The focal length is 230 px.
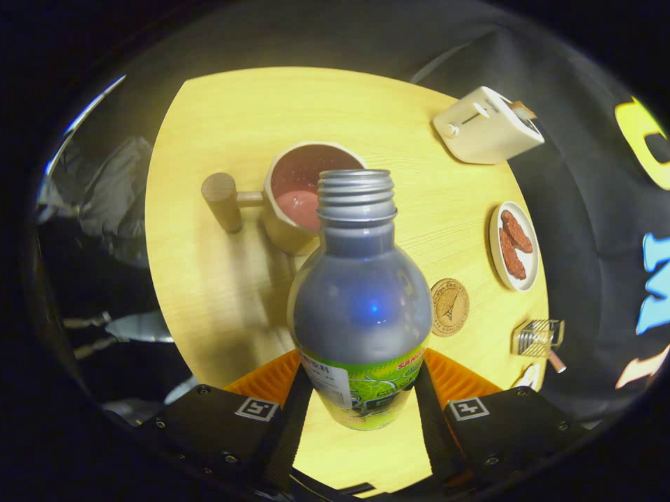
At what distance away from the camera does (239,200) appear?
6.48 inches

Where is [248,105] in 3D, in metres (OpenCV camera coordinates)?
(-0.149, -0.268, 0.276)

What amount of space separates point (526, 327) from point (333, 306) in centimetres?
47.7

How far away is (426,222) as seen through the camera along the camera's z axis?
31.8cm

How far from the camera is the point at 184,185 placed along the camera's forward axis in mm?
232

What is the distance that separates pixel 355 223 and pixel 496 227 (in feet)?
1.244

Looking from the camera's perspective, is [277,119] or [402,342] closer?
[402,342]

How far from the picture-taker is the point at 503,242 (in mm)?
341

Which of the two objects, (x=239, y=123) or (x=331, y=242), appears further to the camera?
(x=239, y=123)

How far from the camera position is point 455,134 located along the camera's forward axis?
1.094ft

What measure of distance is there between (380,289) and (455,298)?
28.3 centimetres

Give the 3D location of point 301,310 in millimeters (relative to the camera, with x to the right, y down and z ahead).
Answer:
(-13, 25, 81)

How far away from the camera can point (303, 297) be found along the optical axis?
0.081 metres

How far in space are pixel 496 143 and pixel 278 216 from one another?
0.393 m

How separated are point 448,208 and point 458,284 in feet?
0.478

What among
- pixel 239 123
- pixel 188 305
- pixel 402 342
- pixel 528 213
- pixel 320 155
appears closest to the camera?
pixel 402 342

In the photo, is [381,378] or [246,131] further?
[246,131]

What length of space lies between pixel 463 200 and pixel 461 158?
10.5 centimetres

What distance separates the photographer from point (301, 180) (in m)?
0.227

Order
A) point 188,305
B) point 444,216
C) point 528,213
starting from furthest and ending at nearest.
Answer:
1. point 528,213
2. point 444,216
3. point 188,305

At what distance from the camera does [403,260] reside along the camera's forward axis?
0.082 m

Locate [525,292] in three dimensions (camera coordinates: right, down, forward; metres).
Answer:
(0.414, 0.102, 0.364)

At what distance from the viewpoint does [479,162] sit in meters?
0.378
